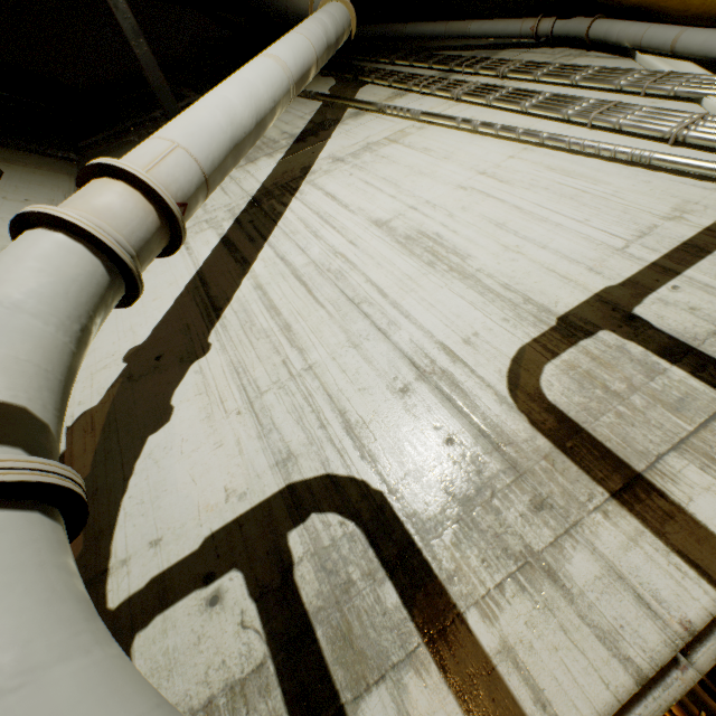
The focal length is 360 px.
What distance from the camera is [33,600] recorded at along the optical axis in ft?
3.03

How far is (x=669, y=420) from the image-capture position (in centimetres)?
178

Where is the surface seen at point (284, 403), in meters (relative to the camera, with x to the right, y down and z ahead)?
(-0.48, 0.30, 2.36)

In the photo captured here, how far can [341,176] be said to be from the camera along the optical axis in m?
4.45

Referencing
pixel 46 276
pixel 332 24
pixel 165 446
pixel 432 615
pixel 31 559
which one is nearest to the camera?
pixel 31 559

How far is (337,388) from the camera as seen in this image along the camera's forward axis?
7.69 feet

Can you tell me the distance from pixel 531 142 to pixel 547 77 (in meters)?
1.78

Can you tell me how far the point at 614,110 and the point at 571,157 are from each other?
0.83m

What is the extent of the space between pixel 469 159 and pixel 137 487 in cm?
439

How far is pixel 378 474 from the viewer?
192 centimetres

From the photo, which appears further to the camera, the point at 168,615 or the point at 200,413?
the point at 200,413

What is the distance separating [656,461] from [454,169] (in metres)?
3.44

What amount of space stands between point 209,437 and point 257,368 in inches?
22.9

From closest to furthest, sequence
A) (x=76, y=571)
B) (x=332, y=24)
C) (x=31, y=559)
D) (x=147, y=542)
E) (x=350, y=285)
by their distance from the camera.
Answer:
(x=31, y=559), (x=76, y=571), (x=147, y=542), (x=350, y=285), (x=332, y=24)

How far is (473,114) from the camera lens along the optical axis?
15.9 ft

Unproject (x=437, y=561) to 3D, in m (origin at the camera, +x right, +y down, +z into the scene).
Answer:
(0.36, 0.91, 1.61)

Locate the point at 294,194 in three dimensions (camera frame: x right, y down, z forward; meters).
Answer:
(-0.78, -2.02, 4.41)

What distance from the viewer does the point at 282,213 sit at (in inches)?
163

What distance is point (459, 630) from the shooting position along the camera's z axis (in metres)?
1.44

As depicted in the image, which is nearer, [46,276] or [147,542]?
[46,276]

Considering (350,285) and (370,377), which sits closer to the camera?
(370,377)

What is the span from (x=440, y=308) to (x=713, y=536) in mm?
1805

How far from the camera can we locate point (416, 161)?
4.27 metres
